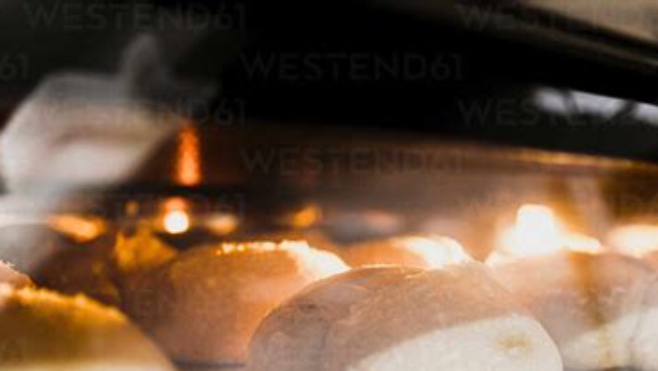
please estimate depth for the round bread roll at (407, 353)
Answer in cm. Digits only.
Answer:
70.3
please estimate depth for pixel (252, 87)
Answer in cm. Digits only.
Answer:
51.9
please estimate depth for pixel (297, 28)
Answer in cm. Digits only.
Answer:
50.8
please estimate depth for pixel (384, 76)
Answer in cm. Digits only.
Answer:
53.3
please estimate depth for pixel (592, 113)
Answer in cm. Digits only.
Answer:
60.2
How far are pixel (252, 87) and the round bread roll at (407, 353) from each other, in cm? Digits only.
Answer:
23.2
